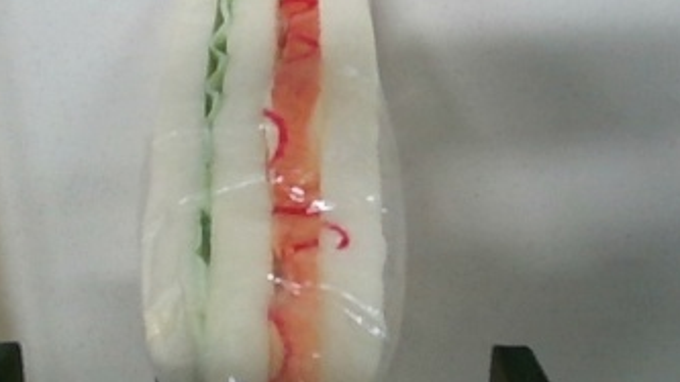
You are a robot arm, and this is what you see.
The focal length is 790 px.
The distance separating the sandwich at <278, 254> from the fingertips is 2.7 centimetres.
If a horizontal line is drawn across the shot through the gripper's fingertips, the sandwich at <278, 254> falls above it.
